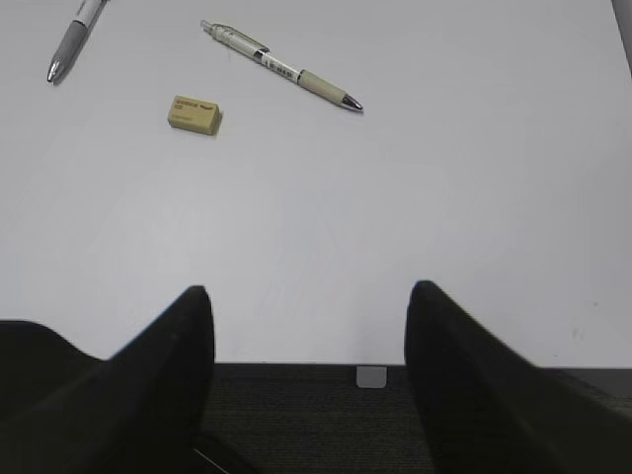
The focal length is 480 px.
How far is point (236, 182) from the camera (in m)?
0.345
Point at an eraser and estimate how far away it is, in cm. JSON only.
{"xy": [190, 114], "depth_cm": 35.1}
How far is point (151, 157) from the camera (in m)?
0.349
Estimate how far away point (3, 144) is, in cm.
34.7
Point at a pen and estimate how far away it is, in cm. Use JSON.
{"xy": [227, 35], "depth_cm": 38.0}
